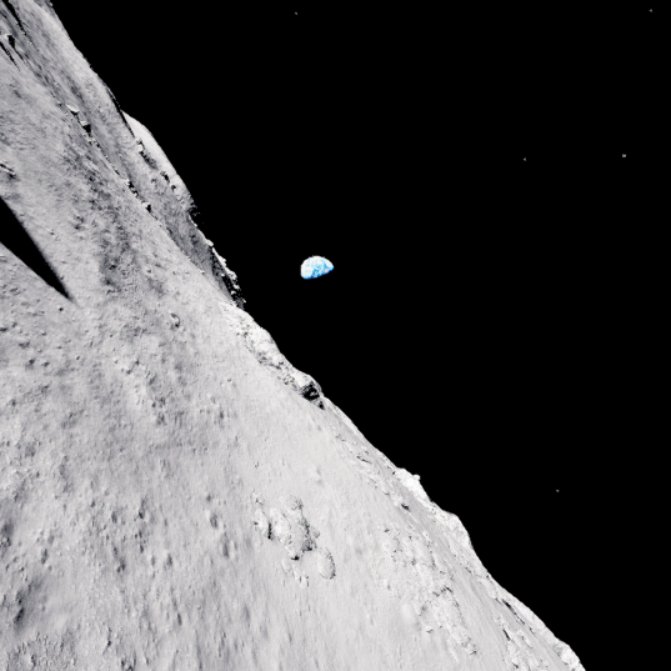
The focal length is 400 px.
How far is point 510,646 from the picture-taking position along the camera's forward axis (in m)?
28.2

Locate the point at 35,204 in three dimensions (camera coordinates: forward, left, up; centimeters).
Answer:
(1813, 1423, 621)

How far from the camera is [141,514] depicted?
11697 mm

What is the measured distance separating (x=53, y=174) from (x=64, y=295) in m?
11.3

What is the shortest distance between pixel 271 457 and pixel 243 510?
20.8 ft

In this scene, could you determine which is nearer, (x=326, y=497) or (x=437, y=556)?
(x=326, y=497)

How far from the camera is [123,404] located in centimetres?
1488

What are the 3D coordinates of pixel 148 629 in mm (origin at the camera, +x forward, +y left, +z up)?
(9130, 4335, -6744)

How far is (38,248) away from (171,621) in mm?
15097

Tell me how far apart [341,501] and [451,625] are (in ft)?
29.7

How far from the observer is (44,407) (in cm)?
1089

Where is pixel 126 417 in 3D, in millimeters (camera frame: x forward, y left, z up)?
(14504, 7763, -3048)

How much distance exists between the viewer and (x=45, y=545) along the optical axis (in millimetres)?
8189

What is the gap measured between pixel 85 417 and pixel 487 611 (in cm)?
3235

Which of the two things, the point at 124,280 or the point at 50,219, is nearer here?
the point at 50,219

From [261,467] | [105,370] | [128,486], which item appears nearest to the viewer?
[128,486]

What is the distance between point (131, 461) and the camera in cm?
1303

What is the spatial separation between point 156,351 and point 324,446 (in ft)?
54.0

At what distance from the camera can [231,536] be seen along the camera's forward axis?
15306 mm

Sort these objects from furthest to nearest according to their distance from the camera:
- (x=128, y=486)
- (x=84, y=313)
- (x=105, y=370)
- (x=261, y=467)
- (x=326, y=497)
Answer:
(x=326, y=497), (x=261, y=467), (x=84, y=313), (x=105, y=370), (x=128, y=486)

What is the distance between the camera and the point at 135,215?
39891 mm

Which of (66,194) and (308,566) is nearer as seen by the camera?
(308,566)

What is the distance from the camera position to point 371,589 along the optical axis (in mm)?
21442
